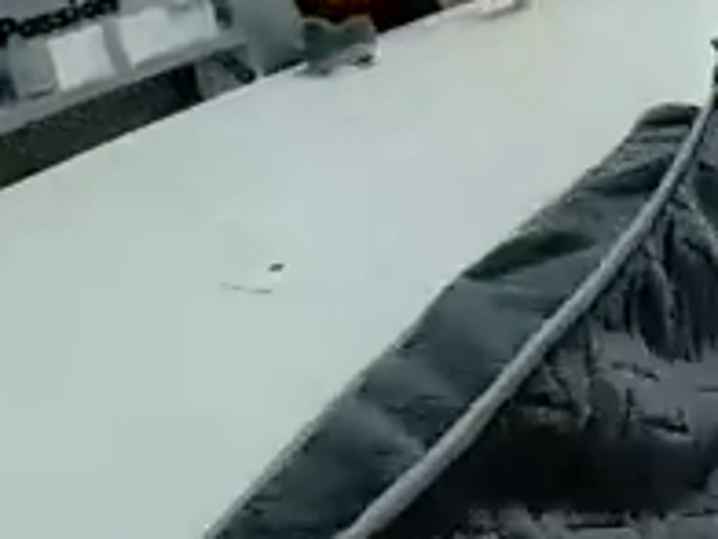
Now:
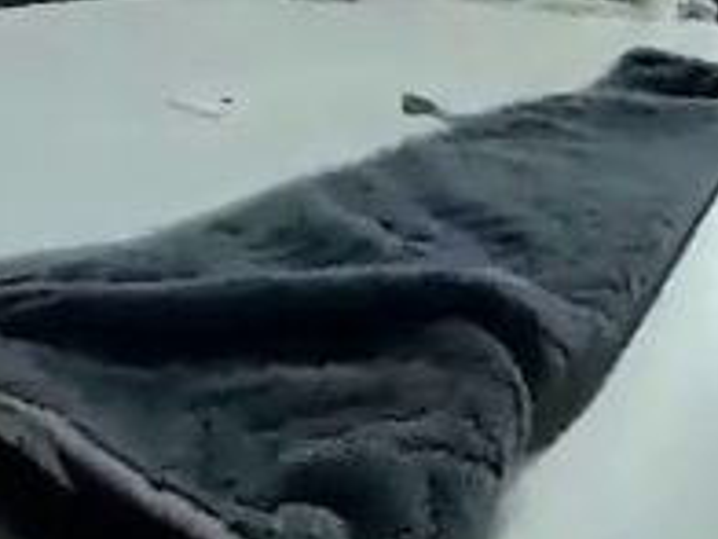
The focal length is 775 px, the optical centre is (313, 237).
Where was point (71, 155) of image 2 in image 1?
[153, 370]
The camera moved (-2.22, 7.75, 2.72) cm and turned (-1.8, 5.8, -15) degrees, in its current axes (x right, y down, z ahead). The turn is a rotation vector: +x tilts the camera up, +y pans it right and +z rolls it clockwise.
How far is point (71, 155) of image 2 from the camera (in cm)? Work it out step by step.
In image 1: (153, 370)
Lens distortion: too large to triangulate
Depth by eye ≈ 41.8 cm
